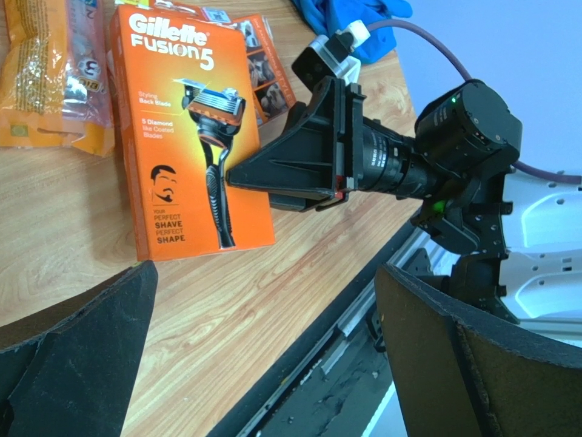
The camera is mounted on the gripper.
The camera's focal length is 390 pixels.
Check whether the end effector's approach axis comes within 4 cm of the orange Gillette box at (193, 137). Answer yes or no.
no
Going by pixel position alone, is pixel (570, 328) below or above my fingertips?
below
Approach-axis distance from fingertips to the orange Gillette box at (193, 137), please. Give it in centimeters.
15.1 cm
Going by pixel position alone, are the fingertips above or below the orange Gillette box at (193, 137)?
below
